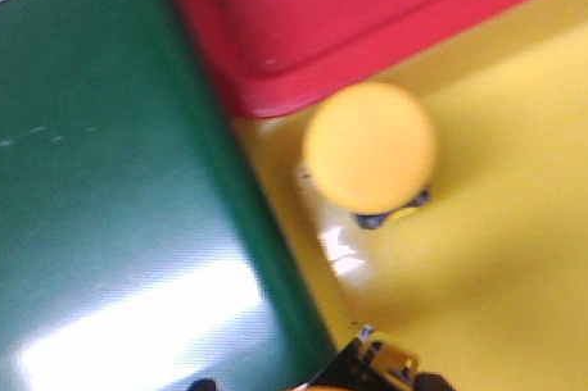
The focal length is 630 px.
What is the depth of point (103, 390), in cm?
20.0
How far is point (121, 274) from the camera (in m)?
0.20
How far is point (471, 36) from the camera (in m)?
0.23
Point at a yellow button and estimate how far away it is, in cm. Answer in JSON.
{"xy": [370, 144], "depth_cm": 18.3}
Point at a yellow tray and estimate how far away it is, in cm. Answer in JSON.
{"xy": [555, 281], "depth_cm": 25.2}
